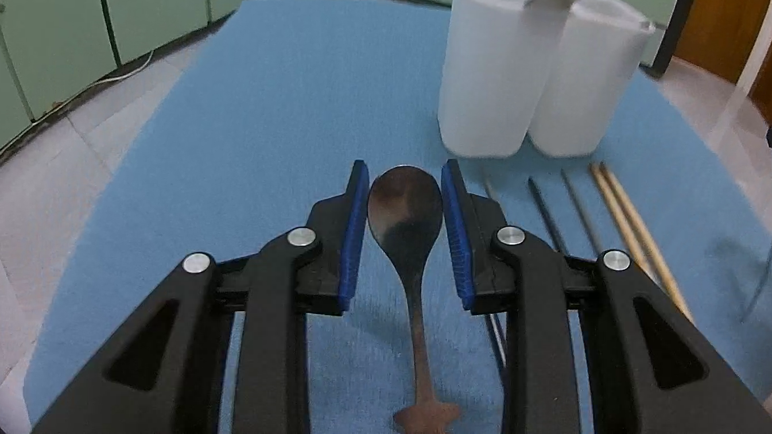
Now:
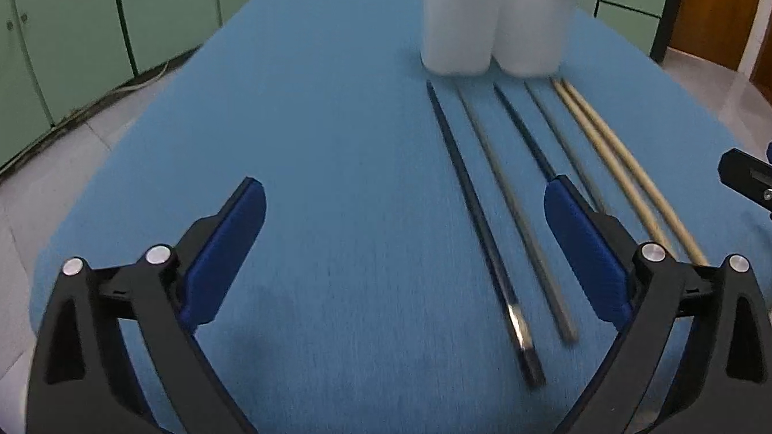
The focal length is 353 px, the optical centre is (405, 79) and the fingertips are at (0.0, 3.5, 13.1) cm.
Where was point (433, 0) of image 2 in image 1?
[469, 70]
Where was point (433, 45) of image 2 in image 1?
[460, 122]
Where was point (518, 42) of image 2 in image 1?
[559, 118]
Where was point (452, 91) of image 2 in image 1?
[477, 180]
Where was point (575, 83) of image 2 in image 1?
[616, 169]
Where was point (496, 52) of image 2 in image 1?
[531, 128]
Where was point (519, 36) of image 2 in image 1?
[562, 111]
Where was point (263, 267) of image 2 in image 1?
out of view
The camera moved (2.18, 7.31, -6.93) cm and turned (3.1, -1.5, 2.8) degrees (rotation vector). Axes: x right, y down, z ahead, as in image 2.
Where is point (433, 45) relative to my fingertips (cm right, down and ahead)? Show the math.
In image 1: (460, 122)
Lens distortion: small
Without the rotation = (460, 122) rotated by (-3.1, 1.5, -2.8) degrees = (473, 139)
Shift in y = 139 - 45 = 94 px
Pixels from centre = 139 - 79 = 60 px
Depth = (focal length * move down - pixels from centre * move ahead) / shift = (353 * 7.31 - 60 * (-6.93)) / 94 = (2580.43 - (-415.8)) / 94 = 2996.23 / 94 = 31.9 cm
Right of the camera = (x - centre x) * depth / focal length = (433 - 405) * 31.9 / 353 = 2.5 cm
Down from the camera = (y - centre y) * depth / focal length = (45 - 79) * 31.9 / 353 = -3.1 cm
Offset = (right, down, depth) - fingertips = (2.5, -3.1, 31.9) - (0.0, 3.5, 13.1) = (2.5, -6.6, 18.8) cm
Would closing now pinch that exact spot? no
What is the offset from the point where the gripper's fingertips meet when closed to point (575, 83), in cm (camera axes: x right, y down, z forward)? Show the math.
In image 1: (616, 169)
Lens distortion: too large to triangulate
Depth ≈ 32.0 cm
Right of the camera ≈ 16.9 cm
Down from the camera ≈ 0.4 cm
Offset = (right, down, depth) - fingertips = (16.9, 0.4, 32.0) - (0.0, 3.5, 13.1) = (16.9, -3.1, 18.9) cm
Would closing now pinch that exact spot? no
